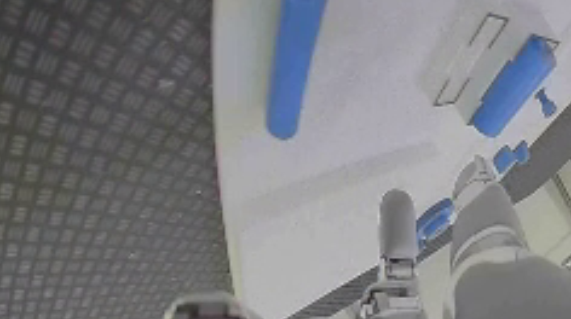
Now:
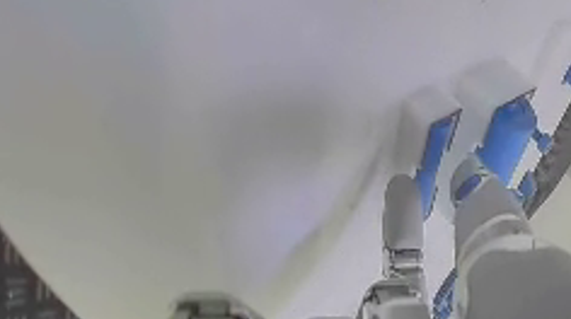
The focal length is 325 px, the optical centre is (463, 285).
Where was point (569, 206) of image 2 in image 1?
[545, 222]
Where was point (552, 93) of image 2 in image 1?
[565, 73]
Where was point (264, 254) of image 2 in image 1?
[342, 32]
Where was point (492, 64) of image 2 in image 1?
[532, 7]
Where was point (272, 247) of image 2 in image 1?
[349, 31]
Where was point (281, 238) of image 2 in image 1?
[358, 29]
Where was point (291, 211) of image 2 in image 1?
[375, 12]
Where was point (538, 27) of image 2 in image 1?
[570, 2]
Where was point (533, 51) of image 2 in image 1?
[561, 21]
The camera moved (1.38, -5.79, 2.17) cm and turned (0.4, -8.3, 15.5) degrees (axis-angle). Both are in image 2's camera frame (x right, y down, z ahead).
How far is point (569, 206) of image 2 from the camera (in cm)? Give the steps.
Match in image 1: (545, 222)
Lens distortion: too large to triangulate
Estimated depth ≈ 120.5 cm
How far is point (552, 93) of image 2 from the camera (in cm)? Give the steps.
Match in image 1: (565, 73)
Lens distortion: too large to triangulate
Estimated depth ≈ 23.6 cm
